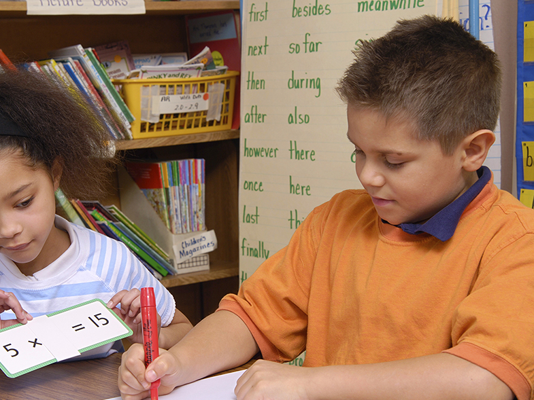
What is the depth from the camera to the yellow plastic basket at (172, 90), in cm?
296.8
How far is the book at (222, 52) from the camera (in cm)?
323.5
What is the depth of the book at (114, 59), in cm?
309.7
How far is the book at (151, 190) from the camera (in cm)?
310.8
